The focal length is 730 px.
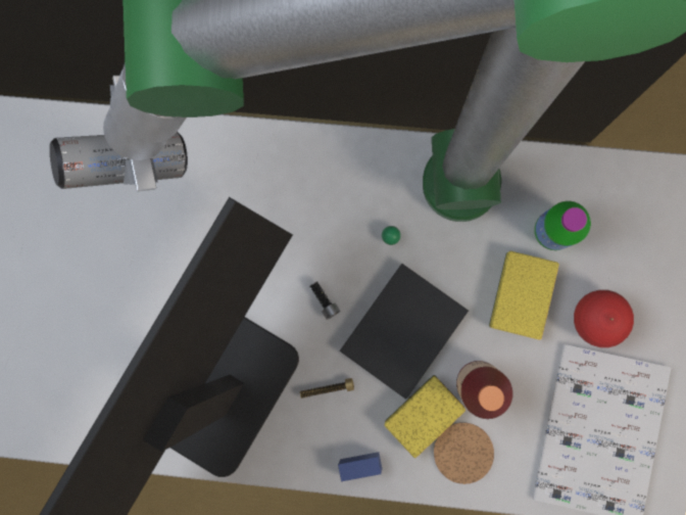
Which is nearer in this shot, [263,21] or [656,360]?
[263,21]

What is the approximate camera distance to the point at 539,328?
3.378ft

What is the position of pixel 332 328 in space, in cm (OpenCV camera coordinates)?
(-1.6, 10.5, 108.9)

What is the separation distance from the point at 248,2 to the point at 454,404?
70.2cm

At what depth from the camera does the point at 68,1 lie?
4.374 ft

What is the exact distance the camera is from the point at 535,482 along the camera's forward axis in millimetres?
1046

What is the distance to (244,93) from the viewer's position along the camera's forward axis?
1.82 metres

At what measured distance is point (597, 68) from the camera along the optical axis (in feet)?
4.47

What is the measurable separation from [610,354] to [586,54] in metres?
0.75

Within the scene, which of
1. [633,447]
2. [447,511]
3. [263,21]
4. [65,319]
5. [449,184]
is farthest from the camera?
[447,511]

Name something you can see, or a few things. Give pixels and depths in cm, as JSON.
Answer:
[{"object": "sponge", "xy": [424, 416], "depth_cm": 103.4}, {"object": "bolt", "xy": [324, 299], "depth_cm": 107.5}, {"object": "can", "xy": [105, 164], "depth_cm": 77.7}, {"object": "ball", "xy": [391, 235], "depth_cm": 106.1}]

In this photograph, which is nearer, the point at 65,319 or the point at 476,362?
the point at 476,362

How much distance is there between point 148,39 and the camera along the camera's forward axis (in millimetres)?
530

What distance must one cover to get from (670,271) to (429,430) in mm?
420

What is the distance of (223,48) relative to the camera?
0.50 meters

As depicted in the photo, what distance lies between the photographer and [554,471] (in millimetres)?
1035

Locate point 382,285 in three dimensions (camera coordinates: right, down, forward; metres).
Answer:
(0.058, 0.042, 1.086)

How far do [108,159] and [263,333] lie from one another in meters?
0.40
